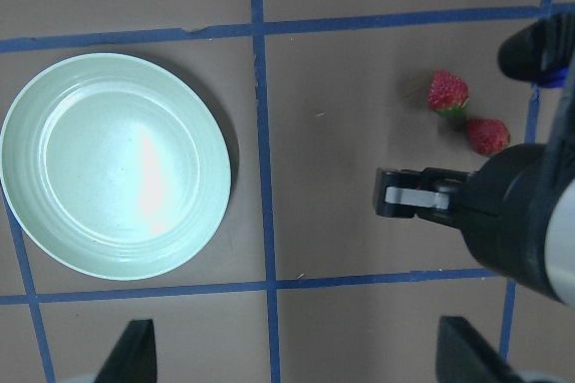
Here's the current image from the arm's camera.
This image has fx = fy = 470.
With the plate near (x=111, y=153) in the right hand and the strawberry near (x=449, y=99) in the left, each pinched across its width, which hand has the larger gap between its fingers, left arm or right arm?
Right arm
In a largest-first ranking, would it be wrong to place the plate near (x=111, y=153) ahead of the strawberry near (x=449, y=99)?
No
